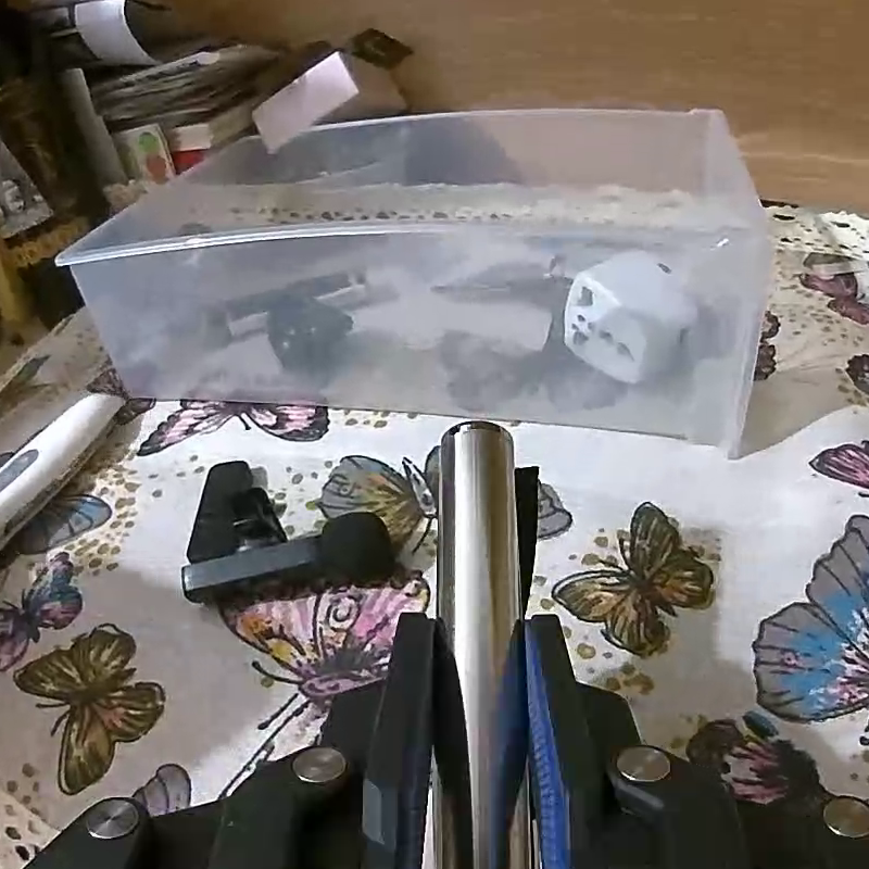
(1) If held right in front of the wrist camera, which would block less of the view, the white dice @ (x=630, y=315) or the box @ (x=401, y=262)?
Solution: The white dice.
(2) If this photo were rotated 90 degrees clockwise, would the silver metal cylinder @ (x=479, y=738) end up below or above the white dice @ (x=630, y=315)?
Solution: Above.
(3) If this photo were mirrored horizontally, which would appear on the right, the silver metal cylinder @ (x=479, y=738) or the white dice @ (x=630, y=315)?
Solution: The silver metal cylinder.
(4) If a gripper carried one of them right in front of its camera, which would leave more of the scene visible, the box @ (x=401, y=262) or the white dice @ (x=630, y=315)?
Solution: The white dice.
(5) If an editor dragged the two together until they overlapped, respecting occlusion by depth, which of the silver metal cylinder @ (x=479, y=738) or the white dice @ (x=630, y=315) would get covered?
Solution: The white dice.
